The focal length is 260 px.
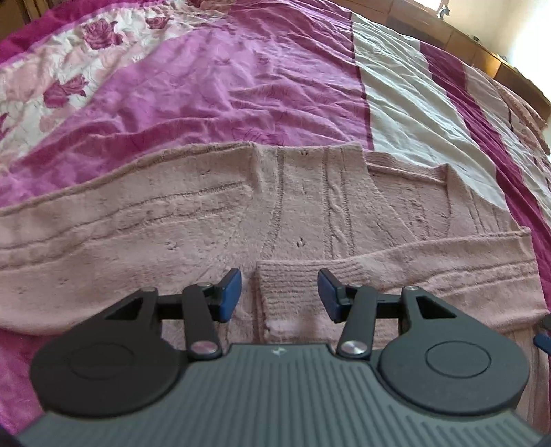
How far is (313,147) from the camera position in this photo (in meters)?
0.275

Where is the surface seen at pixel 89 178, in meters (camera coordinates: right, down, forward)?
(-0.193, -0.033, 0.207)

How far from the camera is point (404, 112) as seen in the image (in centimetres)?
40.7

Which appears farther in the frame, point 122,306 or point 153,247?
point 153,247

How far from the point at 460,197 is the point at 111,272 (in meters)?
0.392

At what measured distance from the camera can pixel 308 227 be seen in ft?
0.715

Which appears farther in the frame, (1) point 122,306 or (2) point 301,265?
(2) point 301,265

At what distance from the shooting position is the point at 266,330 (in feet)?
0.512

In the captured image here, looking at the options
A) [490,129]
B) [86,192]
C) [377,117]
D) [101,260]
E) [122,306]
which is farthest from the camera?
[490,129]

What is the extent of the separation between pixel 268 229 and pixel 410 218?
0.156 metres

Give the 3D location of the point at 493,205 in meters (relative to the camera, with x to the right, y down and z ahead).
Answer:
(0.331, -0.009, 0.292)

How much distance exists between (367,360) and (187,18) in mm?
891

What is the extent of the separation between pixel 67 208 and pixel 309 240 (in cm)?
22.0

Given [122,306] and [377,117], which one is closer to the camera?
[122,306]

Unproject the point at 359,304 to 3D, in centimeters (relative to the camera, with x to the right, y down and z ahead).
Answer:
(2.8, 3.3, 8.2)

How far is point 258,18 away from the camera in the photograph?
1.978 ft

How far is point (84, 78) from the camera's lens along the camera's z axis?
29.7cm

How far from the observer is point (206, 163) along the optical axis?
0.232 meters

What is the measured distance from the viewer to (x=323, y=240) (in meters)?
0.212

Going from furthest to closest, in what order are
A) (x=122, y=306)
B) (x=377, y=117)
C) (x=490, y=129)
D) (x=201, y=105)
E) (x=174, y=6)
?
1. (x=174, y=6)
2. (x=490, y=129)
3. (x=377, y=117)
4. (x=201, y=105)
5. (x=122, y=306)

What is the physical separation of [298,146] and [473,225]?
0.826 ft

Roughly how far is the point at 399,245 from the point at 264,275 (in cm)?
13.4

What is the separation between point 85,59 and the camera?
1.098 feet
